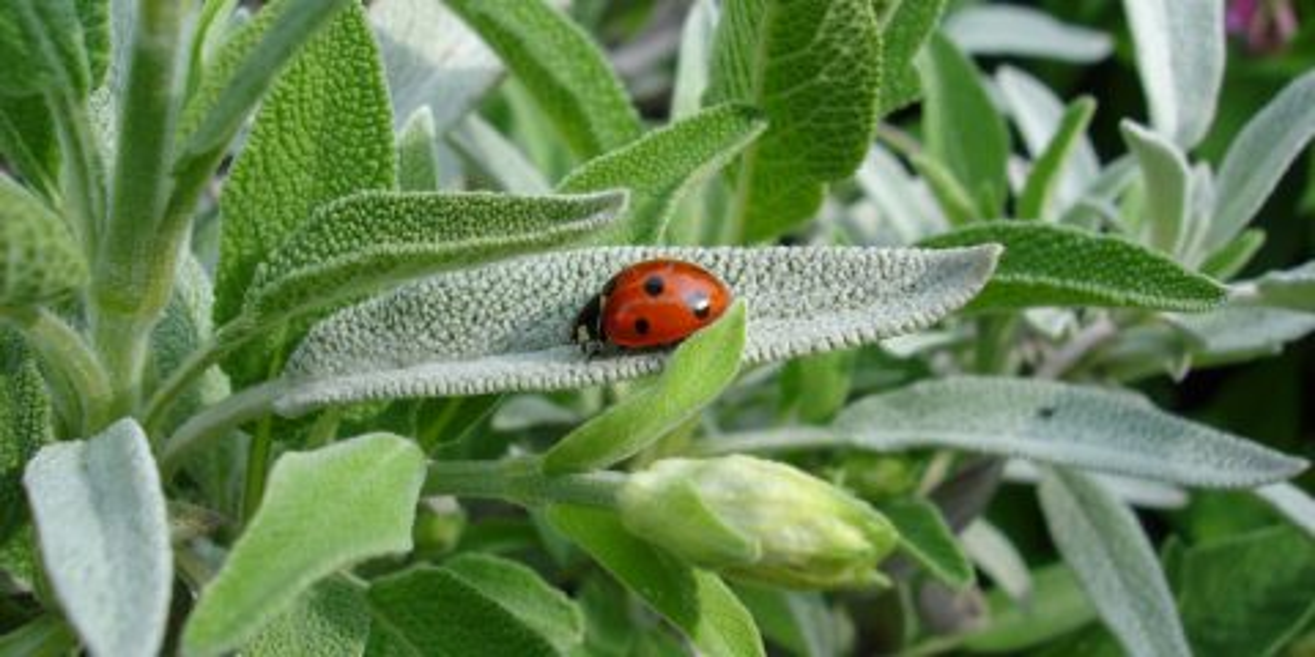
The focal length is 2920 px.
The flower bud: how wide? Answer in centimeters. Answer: Roughly 0.5 cm
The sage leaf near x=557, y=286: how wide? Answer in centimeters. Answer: Roughly 0.5 cm
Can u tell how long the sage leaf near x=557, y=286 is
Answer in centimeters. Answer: Roughly 3.0 cm
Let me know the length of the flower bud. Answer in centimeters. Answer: Roughly 1.1 cm
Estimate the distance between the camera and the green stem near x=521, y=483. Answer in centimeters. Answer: Roughly 12.6 cm
